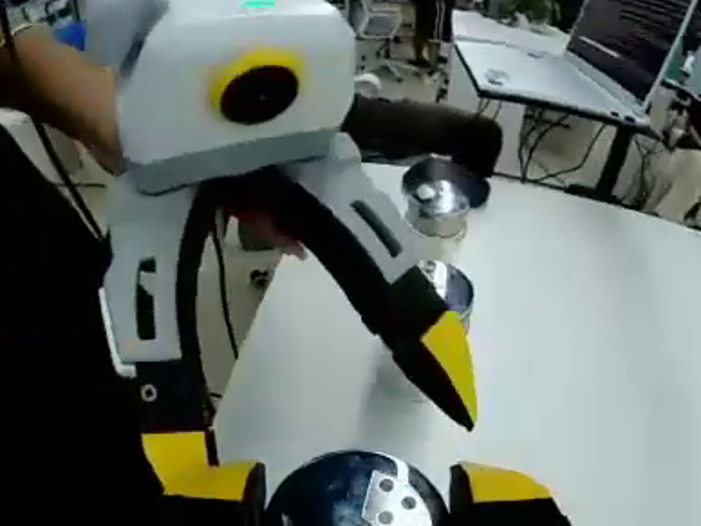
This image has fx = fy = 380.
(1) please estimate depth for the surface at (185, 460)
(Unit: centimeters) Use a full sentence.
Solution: The distance between the lens and the surface at (185, 460) is 9.7 centimeters.
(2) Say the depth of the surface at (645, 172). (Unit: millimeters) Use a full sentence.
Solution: The range from the camera to the surface at (645, 172) is 1521 millimeters.
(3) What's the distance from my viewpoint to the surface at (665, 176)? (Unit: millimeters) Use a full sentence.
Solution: From the lens, the surface at (665, 176) is about 1355 millimeters away.
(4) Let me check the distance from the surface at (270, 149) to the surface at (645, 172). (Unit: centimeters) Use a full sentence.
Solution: The surface at (645, 172) lies at a distance from the surface at (270, 149) of about 215.8 centimeters.
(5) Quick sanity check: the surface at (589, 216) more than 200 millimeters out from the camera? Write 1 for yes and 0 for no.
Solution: 1
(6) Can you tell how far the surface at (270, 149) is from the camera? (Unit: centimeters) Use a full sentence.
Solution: Looking through the camera, the surface at (270, 149) is about 11.9 centimeters away.
